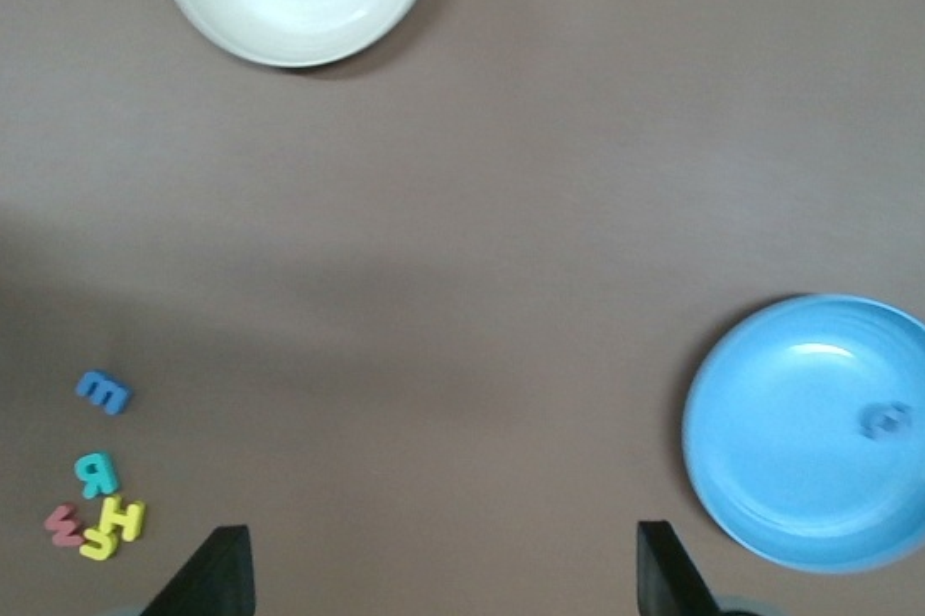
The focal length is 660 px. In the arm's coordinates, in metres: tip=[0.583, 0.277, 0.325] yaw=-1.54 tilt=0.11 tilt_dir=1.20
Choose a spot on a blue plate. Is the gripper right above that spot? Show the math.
Blue plate: pixel (831, 430)
Going straight down, the gripper lands at: (515, 342)
Offset right in the image ~ 0.228 m
Offset up in the image ~ -0.065 m
Image right, in the arm's axes = (cos(yaw), sin(yaw)) = (cos(-1.54), sin(-1.54)) = (0.031, -1.000)
Image up, in the arm's axes = (-sin(yaw), cos(yaw)) = (1.000, 0.031)
Move = offset right * image right + offset up * image up = 0.228 * (0.031, -1.000) + (-0.065) * (1.000, 0.031) = (-0.058, -0.230) m
Target = tip + move = (0.583, 0.277) + (-0.058, -0.230) = (0.525, 0.047) m
Distance to move = sqrt((-0.058)**2 + (-0.230)**2) = 0.237 m
Lined up (within 0.02 m)? 0.237 >= 0.02, so no
